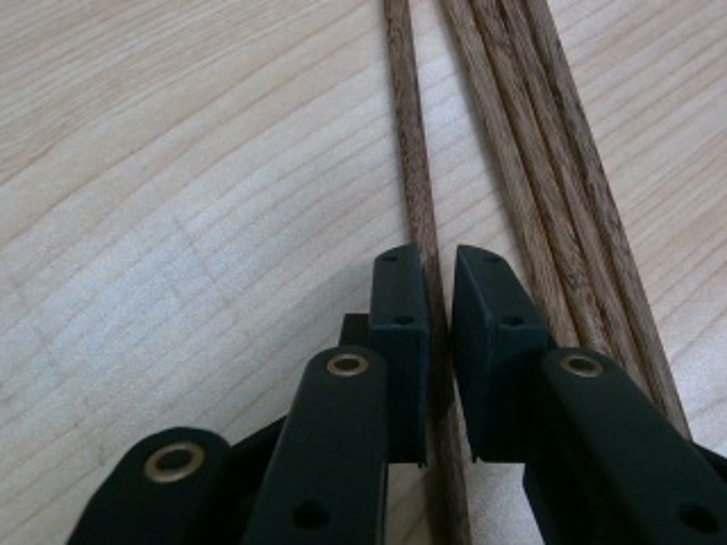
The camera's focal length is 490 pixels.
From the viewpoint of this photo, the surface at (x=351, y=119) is 13 cm away.
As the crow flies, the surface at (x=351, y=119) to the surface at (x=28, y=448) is 10 cm.
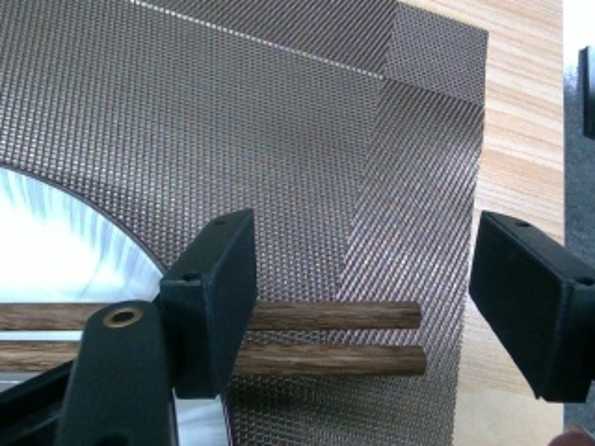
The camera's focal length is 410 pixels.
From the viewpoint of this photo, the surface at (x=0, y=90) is 16 cm away.
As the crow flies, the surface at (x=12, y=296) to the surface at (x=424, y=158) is 16 cm.
